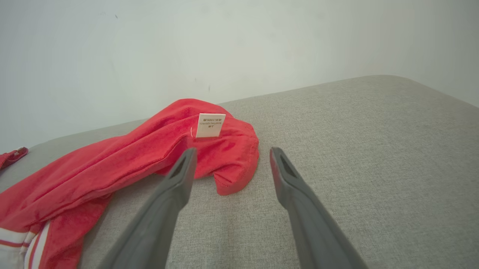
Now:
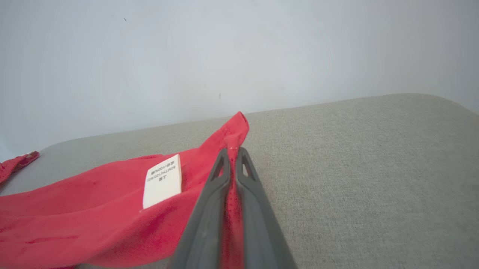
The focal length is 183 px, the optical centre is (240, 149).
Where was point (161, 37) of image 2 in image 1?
[152, 32]
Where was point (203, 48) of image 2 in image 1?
[192, 42]
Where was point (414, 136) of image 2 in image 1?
[379, 100]
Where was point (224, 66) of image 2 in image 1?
[213, 59]
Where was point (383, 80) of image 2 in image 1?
[352, 68]
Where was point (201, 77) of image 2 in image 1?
[191, 70]
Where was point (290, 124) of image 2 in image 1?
[279, 101]
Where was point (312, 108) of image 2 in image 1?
[296, 90]
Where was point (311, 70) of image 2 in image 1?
[291, 61]
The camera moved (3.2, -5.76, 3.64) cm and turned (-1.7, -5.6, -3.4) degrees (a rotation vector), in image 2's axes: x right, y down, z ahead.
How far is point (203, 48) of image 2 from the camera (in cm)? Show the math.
Match in image 1: (192, 42)
Lens distortion: small
Without the rotation = (192, 42) rotated by (1.7, 5.6, 3.4) degrees = (217, 35)
Shift in x = 217 - 203 = 14 px
Pixels from centre = 217 - 240 = -23 px
Depth = (focal length × move right - pixels from centre × move ahead) / shift = (183 × 3.2 - (-23) × 3.64) / 14 = (585.6 - (-83.72)) / 14 = 669.32 / 14 = 47.8 cm
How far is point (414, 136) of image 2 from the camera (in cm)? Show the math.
Match in image 1: (379, 100)
Lens distortion: too large to triangulate
Depth by eye ≈ 23.3 cm
